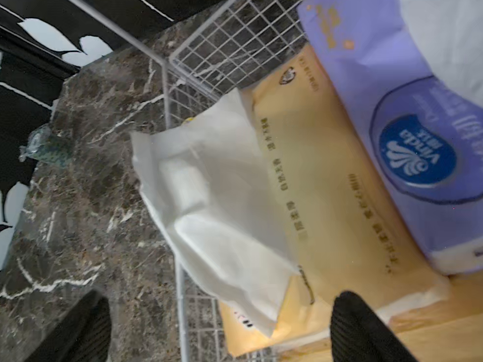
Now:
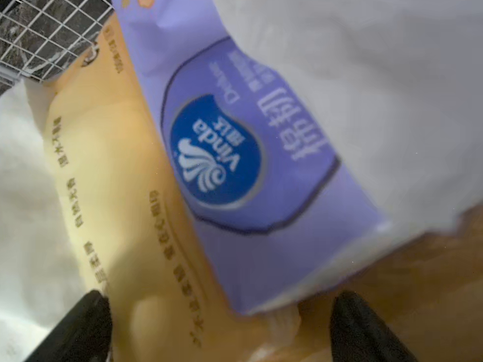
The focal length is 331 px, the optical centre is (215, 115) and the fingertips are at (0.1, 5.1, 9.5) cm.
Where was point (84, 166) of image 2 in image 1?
[290, 152]
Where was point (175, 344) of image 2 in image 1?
[373, 271]
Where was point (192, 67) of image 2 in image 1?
[398, 95]
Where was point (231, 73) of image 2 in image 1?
[432, 102]
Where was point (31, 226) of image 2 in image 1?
[249, 185]
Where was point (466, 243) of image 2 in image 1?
out of view
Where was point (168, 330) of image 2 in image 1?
[367, 262]
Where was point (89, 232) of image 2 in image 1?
[293, 195]
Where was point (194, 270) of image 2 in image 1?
[389, 227]
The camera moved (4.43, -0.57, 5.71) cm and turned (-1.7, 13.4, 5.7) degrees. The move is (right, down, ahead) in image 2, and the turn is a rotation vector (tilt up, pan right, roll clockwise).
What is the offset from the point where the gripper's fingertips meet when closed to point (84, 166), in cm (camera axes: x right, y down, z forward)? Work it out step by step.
Same point in image 1: (290, 152)
Lens distortion: small
Without the rotation = (290, 152) rotated by (1.7, -13.4, -5.7) degrees = (214, 138)
Parallax in x = 214 − 84 = 130 px
Pixels from centre = 214 − 215 = -1 px
Depth = (focal length × move right − pixels from centre × move ahead) / parallax = (331 × 4.43 − (-1) × 5.71) / 130 = (1466.33 − (-5.71)) / 130 = 1472.04 / 130 = 11.3 cm
Right of the camera = (x − centre x) × depth / focal length = (84 − 215) × 11.3 / 331 = -4.5 cm
Down from the camera = (y − centre y) × depth / focal length = (166 − 115) × 11.3 / 331 = 1.7 cm
Offset = (right, down, depth) − fingertips = (-4.5, 1.7, 11.3) − (0.1, 5.1, 9.5) = (-4.6, -3.4, 1.8) cm
Would closing now pinch that exact spot? no
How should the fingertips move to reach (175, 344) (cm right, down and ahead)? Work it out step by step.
Same point in image 1: (373, 271)
Lens distortion: small
Without the rotation = (373, 271) rotated by (1.7, -13.4, -5.7) degrees = (297, 236)
Parallax in x = 297 − 175 = 122 px
Pixels from centre = 297 − 215 = 82 px
Depth = (focal length × move right − pixels from centre × move ahead) / parallax = (331 × 4.43 − 82 × 5.71) / 122 = (1466.33 − 468.22) / 122 = 998.11 / 122 = 8.2 cm
Right of the camera ≈ -1.0 cm
Down from the camera ≈ 5.3 cm
Offset = (right, down, depth) − fingertips = (-1.0, 5.3, 8.2) − (0.1, 5.1, 9.5) = (-1.1, 0.2, -1.3) cm
Would closing now pinch that exact spot? yes
